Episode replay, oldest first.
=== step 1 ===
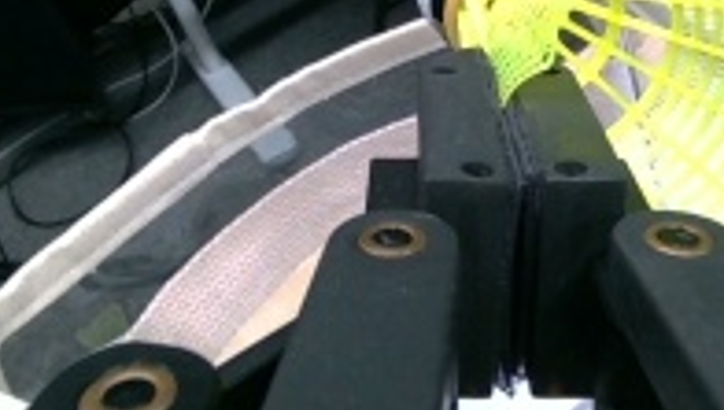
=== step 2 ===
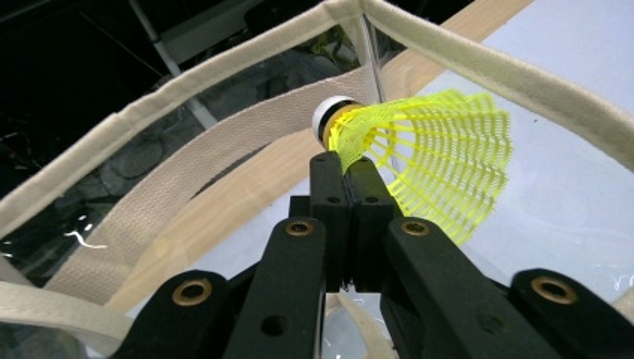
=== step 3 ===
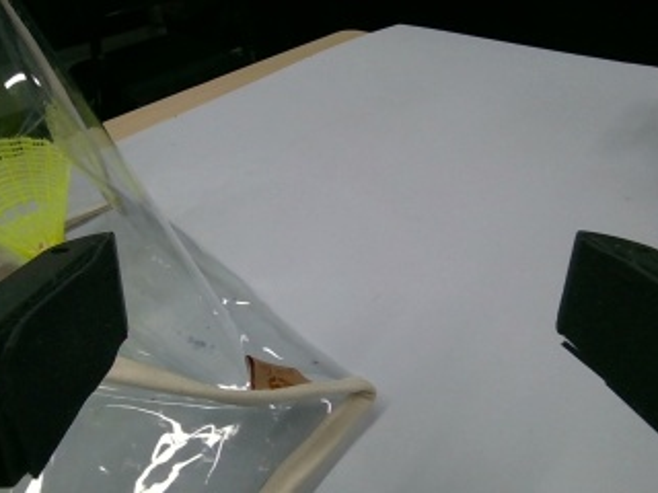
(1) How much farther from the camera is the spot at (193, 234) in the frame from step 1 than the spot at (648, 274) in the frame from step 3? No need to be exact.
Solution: 0.15m
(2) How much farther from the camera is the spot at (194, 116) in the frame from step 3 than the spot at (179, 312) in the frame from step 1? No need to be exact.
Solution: 0.21m
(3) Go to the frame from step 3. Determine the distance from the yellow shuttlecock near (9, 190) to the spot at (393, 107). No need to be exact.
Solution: 0.34m
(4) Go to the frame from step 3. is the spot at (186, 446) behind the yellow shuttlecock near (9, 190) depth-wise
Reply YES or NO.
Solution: NO
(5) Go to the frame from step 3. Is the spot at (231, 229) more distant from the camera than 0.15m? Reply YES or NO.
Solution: YES
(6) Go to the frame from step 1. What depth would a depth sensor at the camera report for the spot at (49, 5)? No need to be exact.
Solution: 1.48m
